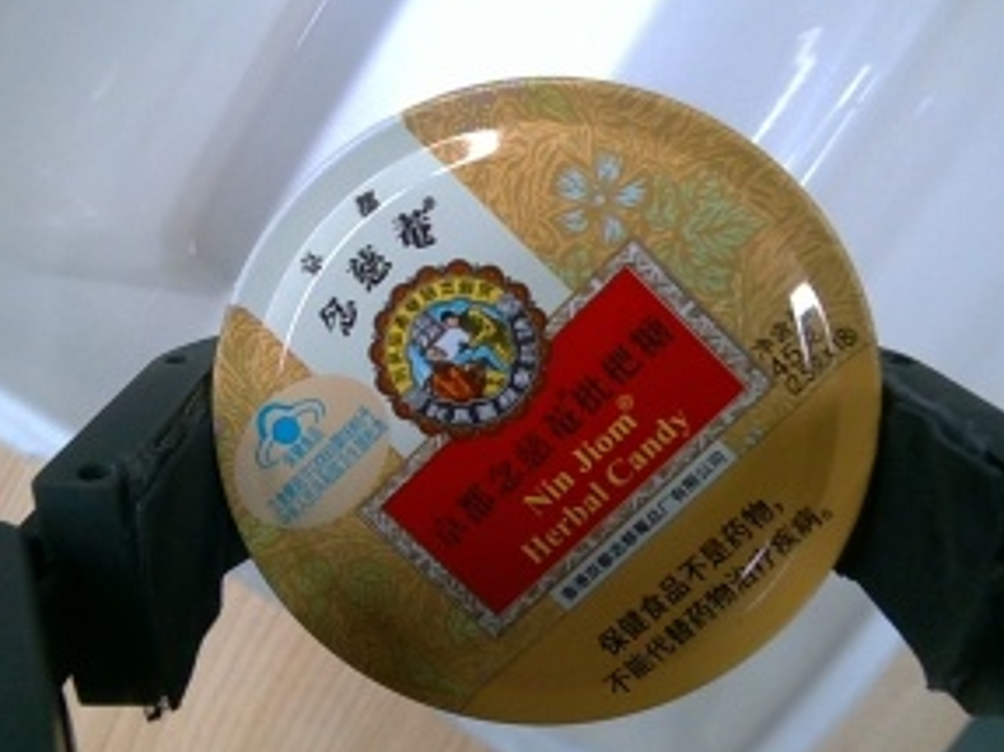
Q: Let's figure out how wide the round candy tin at pixel (547, 362) is.
A: 6.6 cm
